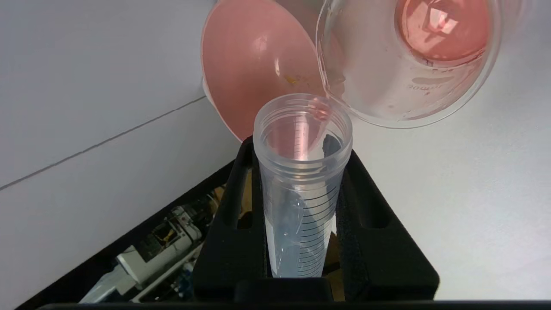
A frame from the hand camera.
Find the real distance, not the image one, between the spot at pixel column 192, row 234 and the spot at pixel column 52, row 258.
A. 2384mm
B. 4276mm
A

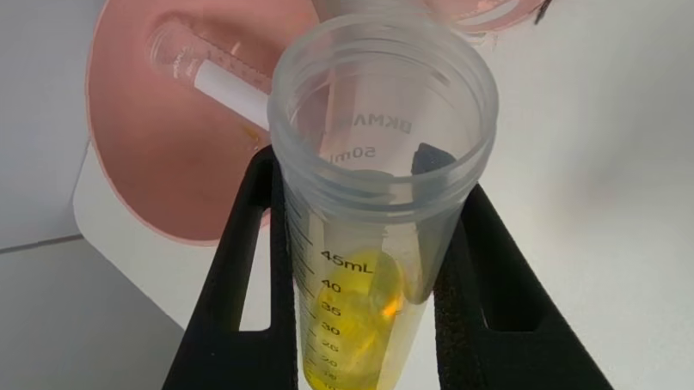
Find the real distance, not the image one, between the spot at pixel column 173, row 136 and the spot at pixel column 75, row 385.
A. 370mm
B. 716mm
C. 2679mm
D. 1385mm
A

